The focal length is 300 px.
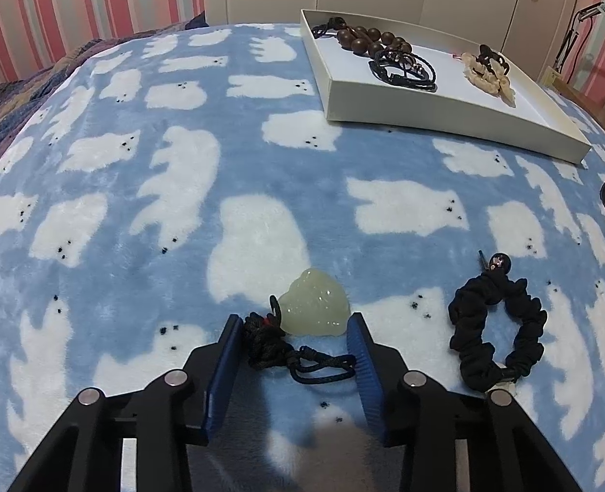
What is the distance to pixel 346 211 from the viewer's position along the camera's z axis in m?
0.163

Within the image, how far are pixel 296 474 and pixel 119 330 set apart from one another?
10.0 centimetres

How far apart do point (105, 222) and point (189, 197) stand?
54 mm

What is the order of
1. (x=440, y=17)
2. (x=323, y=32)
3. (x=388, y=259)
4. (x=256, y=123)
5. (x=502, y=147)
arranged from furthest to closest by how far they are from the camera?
(x=440, y=17) → (x=323, y=32) → (x=502, y=147) → (x=256, y=123) → (x=388, y=259)

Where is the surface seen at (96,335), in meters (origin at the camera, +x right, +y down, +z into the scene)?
(-0.097, 0.042, 0.112)

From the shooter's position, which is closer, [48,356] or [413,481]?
[413,481]

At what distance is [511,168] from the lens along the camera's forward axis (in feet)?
0.680

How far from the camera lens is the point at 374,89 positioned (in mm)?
183

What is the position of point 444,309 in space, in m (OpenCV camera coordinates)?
(0.071, 0.031, 0.135)

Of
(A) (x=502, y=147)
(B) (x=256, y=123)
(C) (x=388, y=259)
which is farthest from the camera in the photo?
(A) (x=502, y=147)

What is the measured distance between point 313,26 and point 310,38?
12.4 cm

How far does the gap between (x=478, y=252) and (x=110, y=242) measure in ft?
0.688

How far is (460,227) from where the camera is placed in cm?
16.4

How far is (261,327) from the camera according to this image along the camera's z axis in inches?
4.49

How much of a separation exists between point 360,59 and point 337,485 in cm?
36.5

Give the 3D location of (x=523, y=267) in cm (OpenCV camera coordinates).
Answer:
(14.1, 1.3, 15.3)

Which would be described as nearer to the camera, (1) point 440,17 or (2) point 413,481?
(2) point 413,481

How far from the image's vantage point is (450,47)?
342 millimetres

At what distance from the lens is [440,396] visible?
0.066 m

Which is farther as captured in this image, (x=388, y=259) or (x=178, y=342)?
(x=388, y=259)

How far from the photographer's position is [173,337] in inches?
4.65

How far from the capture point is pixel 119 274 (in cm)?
13.1

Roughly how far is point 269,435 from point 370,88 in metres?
0.210
